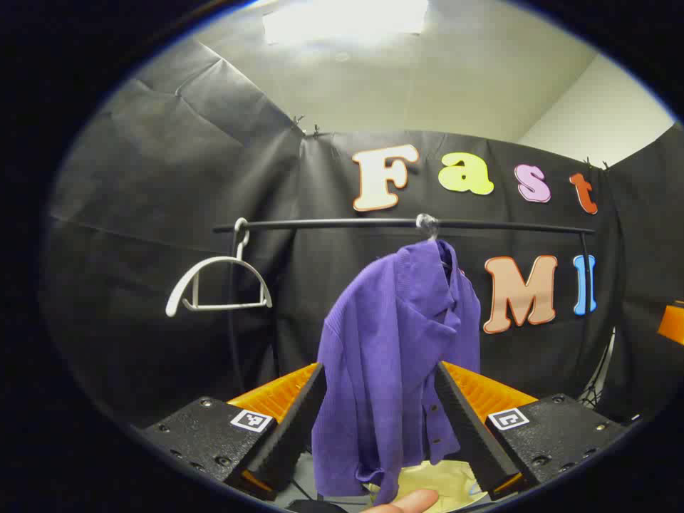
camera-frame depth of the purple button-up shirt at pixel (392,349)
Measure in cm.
24.8 centimeters
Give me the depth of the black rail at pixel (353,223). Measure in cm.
40.3 centimeters
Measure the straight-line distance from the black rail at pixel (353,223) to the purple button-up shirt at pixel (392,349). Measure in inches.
9.9 inches
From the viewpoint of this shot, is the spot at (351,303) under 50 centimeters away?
yes
